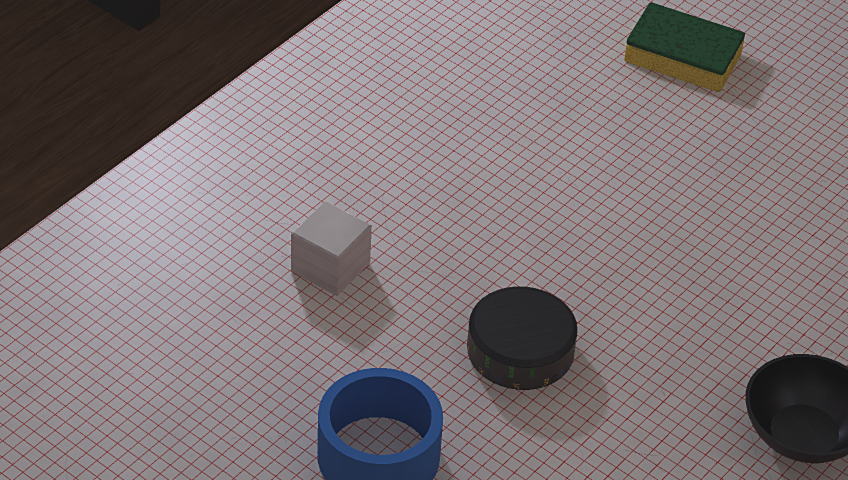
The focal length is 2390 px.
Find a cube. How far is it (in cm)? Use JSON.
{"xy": [331, 248], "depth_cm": 189.4}
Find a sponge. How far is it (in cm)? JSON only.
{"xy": [684, 47], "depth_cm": 211.2}
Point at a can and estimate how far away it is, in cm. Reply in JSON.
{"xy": [521, 338], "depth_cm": 185.1}
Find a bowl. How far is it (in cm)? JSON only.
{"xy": [801, 407], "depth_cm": 185.6}
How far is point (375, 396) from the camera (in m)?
1.82
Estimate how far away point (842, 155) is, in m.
2.06
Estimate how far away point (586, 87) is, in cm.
211.0
